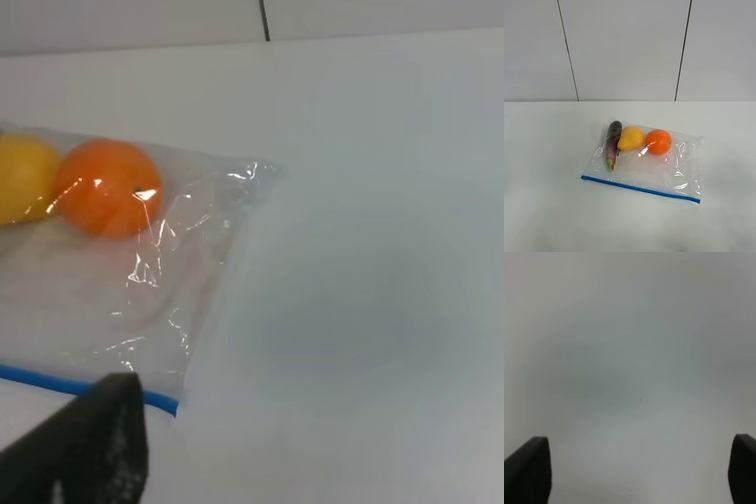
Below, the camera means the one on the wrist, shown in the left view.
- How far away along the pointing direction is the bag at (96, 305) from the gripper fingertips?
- 308 mm.
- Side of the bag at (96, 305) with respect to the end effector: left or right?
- It's left for the bag at (96, 305).
